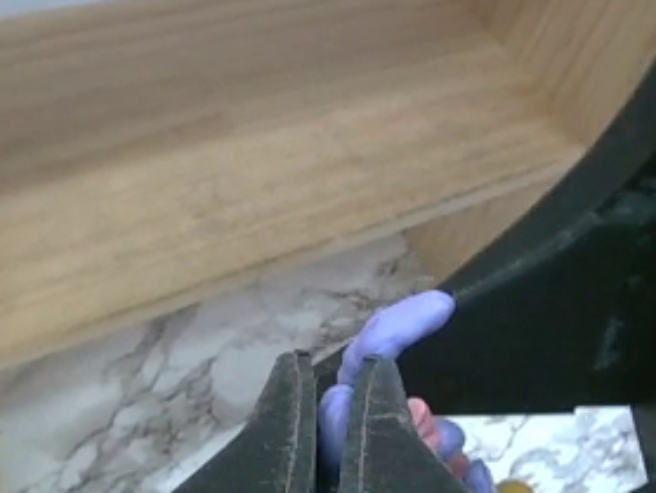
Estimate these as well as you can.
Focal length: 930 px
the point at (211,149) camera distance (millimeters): 499
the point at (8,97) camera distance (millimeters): 485
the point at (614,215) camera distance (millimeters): 164
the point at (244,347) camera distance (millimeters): 681
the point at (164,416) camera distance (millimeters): 634
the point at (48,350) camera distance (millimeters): 415
